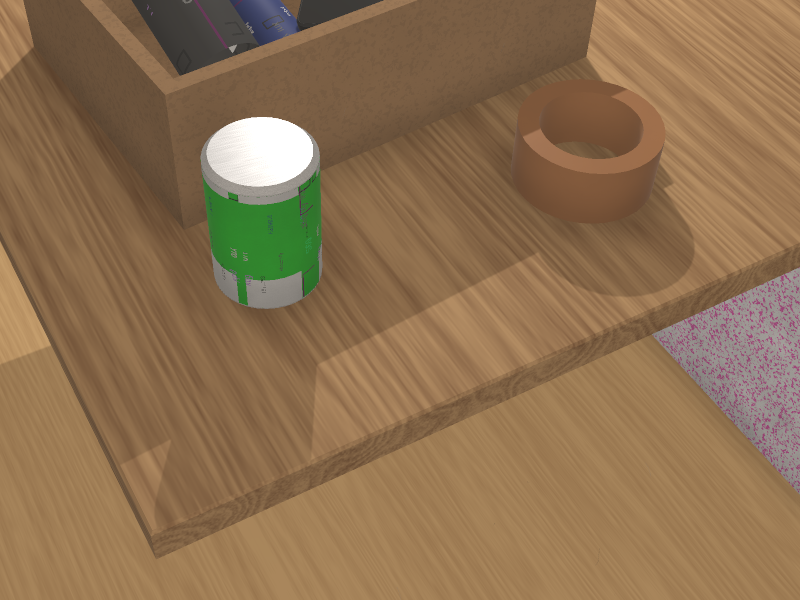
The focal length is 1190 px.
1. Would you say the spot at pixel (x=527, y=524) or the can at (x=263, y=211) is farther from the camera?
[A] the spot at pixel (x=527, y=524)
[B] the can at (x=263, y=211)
A
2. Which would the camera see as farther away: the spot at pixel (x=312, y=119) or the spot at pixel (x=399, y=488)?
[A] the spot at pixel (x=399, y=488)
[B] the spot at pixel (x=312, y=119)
A
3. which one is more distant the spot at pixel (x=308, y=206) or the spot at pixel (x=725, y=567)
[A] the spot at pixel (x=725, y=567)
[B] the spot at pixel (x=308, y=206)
A
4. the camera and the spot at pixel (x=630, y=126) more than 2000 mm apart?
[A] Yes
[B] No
B
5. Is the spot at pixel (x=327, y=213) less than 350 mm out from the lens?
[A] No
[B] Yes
A
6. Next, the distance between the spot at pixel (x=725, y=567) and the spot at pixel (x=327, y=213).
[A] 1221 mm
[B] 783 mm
B
